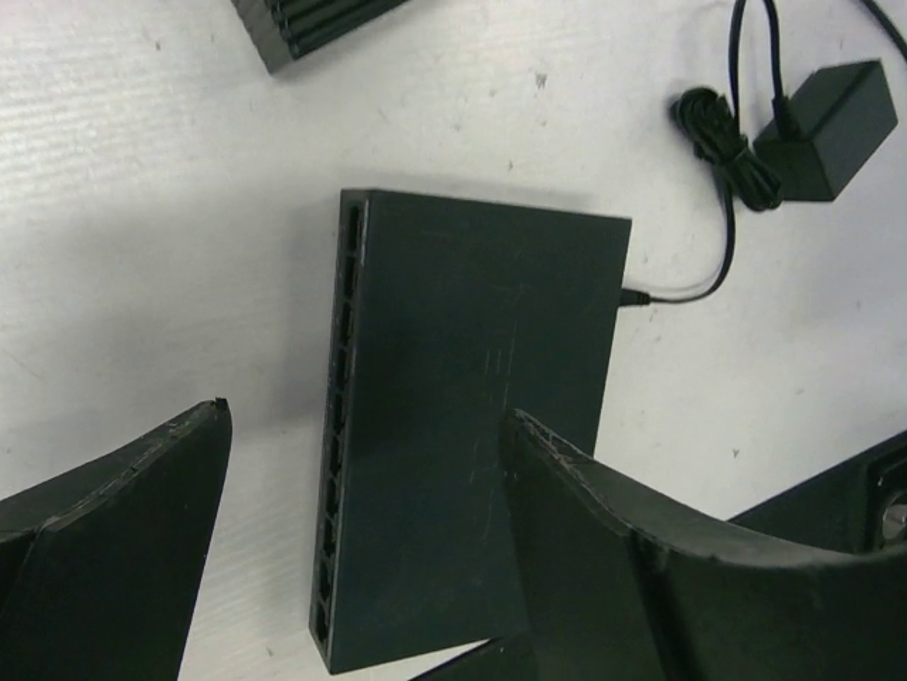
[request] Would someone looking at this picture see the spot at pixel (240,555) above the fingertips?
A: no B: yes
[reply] A
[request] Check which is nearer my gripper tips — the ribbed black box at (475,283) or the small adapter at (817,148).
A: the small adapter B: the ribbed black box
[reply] B
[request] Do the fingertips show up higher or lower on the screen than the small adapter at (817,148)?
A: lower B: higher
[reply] A
